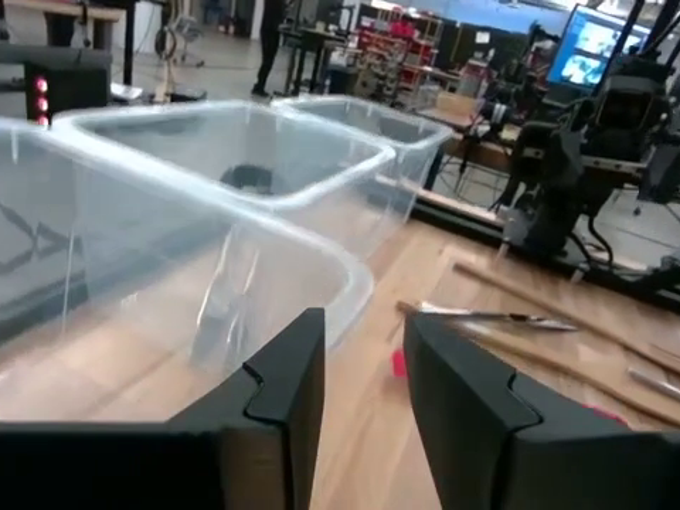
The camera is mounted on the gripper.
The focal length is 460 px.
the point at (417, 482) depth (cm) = 28.8
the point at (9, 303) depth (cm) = 32.7
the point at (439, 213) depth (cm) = 71.0
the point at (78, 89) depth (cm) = 250.7
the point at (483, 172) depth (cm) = 155.0
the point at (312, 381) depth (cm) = 8.2
